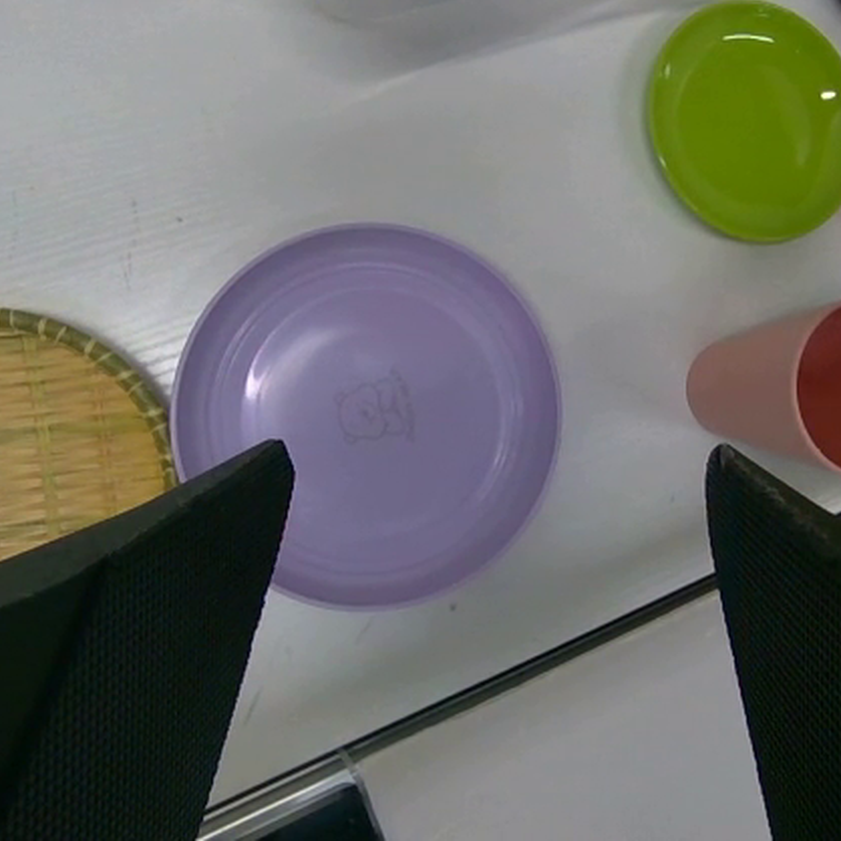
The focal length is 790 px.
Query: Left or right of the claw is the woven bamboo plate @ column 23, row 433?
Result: Left.
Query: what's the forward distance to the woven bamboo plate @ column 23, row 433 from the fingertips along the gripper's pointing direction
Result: 0.128 metres.
